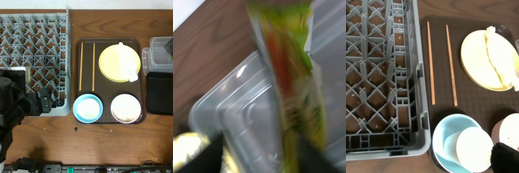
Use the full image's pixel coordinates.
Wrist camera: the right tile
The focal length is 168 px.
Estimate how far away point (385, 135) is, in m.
0.348
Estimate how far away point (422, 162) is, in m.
0.360
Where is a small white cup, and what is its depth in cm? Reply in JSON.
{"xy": [475, 149], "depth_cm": 29.6}
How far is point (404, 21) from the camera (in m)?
0.430
